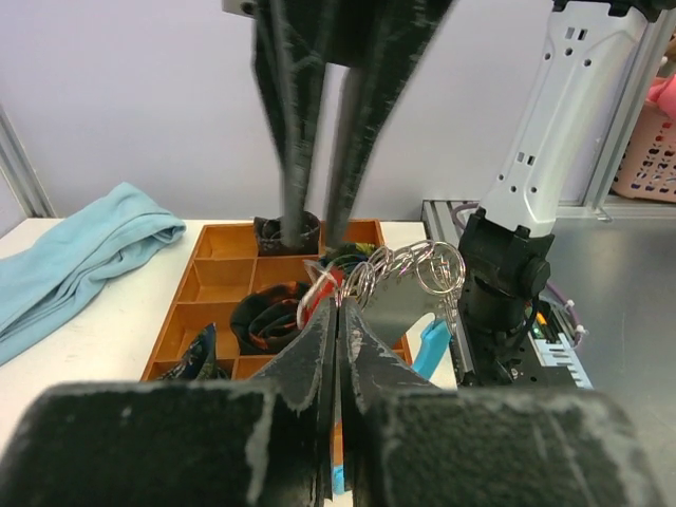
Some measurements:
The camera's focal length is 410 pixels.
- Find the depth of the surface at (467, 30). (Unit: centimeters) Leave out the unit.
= 59.8
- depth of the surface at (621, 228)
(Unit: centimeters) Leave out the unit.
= 67.8
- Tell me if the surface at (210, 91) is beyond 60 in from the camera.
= no
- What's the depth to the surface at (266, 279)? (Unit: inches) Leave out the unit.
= 21.1
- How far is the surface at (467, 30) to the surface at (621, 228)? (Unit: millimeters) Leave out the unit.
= 408
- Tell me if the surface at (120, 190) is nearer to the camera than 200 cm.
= yes
